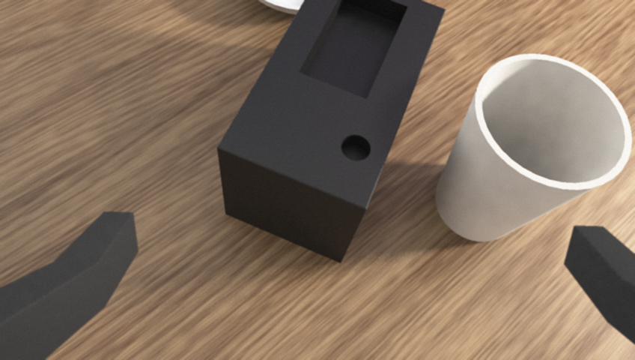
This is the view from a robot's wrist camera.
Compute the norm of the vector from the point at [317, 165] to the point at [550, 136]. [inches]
5.4

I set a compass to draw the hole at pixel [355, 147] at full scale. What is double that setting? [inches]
0.5

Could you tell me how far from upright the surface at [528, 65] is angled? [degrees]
7

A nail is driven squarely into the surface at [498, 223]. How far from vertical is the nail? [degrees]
83

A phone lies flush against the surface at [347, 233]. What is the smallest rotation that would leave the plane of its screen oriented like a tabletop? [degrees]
90

